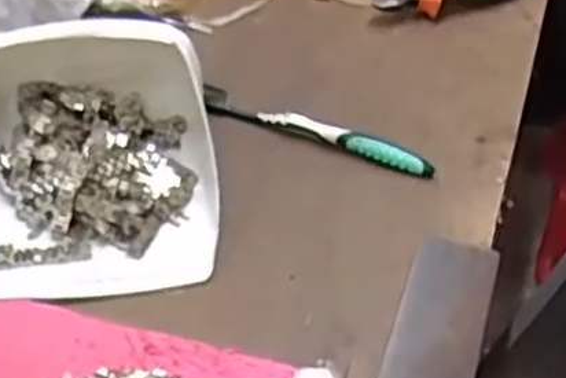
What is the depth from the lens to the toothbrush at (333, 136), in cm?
64.2
